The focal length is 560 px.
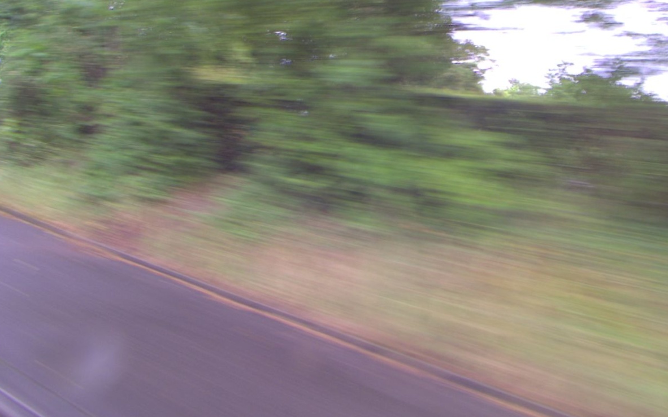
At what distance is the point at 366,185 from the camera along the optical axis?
5038 mm

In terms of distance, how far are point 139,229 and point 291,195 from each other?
265 centimetres

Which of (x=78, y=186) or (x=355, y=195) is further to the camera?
(x=78, y=186)

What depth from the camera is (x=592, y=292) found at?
160 inches

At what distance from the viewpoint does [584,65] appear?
16.1 ft

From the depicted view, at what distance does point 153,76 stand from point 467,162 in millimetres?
4424

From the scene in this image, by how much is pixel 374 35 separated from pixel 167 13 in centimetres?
433

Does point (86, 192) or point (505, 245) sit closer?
point (505, 245)

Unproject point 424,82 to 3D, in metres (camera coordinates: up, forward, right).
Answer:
(1.19, 5.32, 0.89)

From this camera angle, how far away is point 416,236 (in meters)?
5.33

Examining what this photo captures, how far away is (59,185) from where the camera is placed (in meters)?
9.54

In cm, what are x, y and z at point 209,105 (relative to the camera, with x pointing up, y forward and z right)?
(186, 1070, -227)

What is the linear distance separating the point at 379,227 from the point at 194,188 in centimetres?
361

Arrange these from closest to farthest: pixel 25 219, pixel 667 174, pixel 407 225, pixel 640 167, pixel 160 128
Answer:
pixel 640 167
pixel 667 174
pixel 407 225
pixel 160 128
pixel 25 219

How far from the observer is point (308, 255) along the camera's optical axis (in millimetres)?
5610

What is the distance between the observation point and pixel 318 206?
619cm

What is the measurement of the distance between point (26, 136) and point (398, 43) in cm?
808

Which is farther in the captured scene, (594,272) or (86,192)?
(86,192)

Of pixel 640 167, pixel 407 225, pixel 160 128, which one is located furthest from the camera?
pixel 160 128

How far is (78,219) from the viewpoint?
8139 mm

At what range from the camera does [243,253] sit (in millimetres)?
6097

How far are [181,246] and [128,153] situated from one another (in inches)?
105

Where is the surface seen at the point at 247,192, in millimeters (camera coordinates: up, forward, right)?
(208, 7199, -1052)
